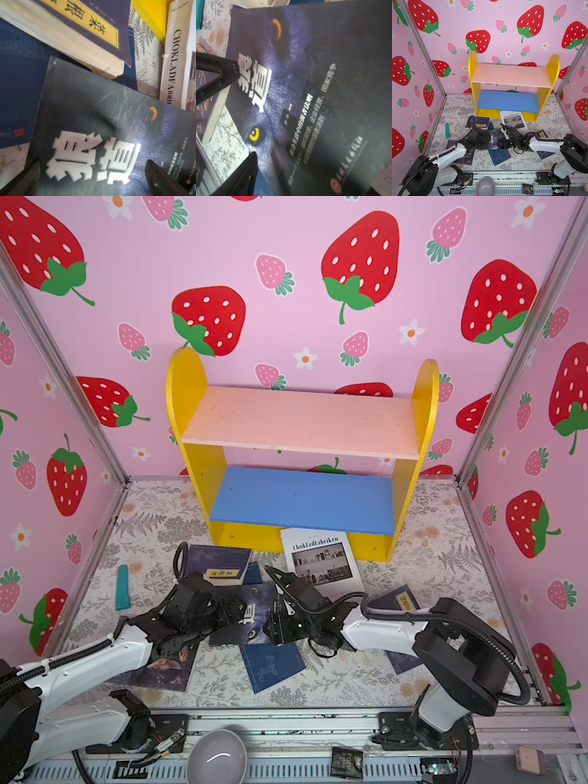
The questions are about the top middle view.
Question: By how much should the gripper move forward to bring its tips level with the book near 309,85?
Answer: Approximately 1.8 cm

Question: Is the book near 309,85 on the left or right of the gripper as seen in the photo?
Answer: Right

